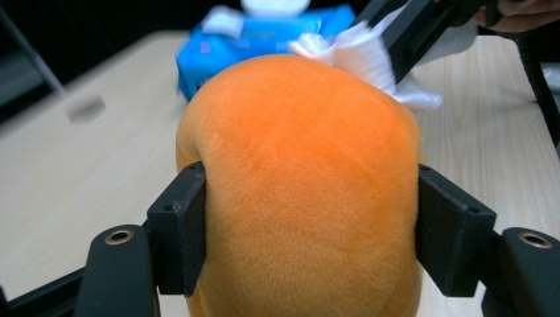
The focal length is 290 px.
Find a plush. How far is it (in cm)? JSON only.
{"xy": [301, 139], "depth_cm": 7.6}
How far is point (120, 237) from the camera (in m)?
0.07
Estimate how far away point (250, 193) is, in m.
0.07
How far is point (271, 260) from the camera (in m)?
0.07
